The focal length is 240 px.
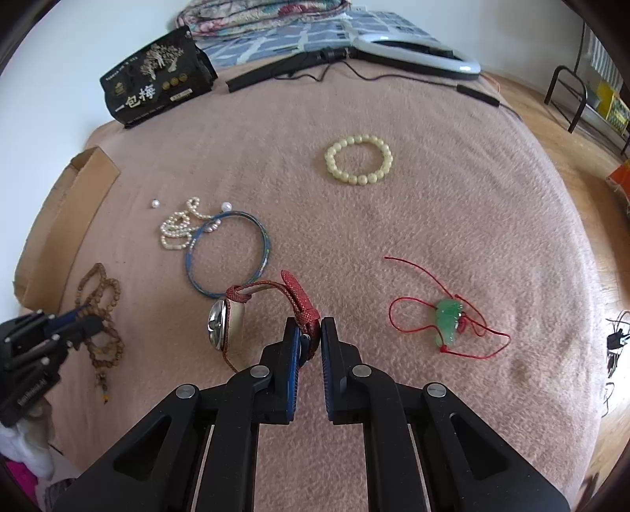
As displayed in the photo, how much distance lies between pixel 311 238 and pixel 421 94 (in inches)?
10.18

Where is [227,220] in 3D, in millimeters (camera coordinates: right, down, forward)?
(-67, -34, 189)

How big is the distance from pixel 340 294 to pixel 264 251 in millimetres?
61

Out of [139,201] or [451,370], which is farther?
[139,201]

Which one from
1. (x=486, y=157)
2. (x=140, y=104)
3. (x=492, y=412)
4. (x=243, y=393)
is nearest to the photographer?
(x=243, y=393)

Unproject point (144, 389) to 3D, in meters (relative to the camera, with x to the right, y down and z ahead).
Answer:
(-0.131, 0.101, 0.139)

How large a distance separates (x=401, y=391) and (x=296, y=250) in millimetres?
116

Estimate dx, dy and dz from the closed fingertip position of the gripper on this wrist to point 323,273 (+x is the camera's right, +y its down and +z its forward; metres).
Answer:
(0.008, -0.029, 0.027)

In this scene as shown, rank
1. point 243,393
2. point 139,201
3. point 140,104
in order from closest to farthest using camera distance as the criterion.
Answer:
point 243,393 < point 139,201 < point 140,104

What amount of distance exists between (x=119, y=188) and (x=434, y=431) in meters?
0.404

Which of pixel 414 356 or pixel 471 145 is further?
pixel 471 145

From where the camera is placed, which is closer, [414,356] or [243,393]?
[243,393]

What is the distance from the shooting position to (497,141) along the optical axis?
0.186 meters

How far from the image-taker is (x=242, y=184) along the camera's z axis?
20.3 centimetres

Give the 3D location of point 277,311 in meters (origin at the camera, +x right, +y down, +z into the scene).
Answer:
(-0.021, 0.032, 0.152)

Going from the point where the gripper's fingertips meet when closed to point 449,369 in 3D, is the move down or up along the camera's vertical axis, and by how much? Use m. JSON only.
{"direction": "down", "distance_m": 0.028}

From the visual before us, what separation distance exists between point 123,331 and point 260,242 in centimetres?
15.1

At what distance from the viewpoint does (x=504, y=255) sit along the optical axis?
0.139 metres

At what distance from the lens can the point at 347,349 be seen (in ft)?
0.316

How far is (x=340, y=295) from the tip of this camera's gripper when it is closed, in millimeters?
31

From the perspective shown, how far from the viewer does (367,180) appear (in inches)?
7.10

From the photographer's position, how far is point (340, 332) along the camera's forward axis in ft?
0.459

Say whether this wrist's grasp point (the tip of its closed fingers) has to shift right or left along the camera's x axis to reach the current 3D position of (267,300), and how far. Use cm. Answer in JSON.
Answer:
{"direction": "left", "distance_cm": 2.8}

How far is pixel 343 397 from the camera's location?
0.229 ft

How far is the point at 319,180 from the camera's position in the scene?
190 mm

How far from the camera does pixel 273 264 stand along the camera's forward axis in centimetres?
16.5

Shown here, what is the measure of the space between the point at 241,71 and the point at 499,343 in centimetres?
54.6
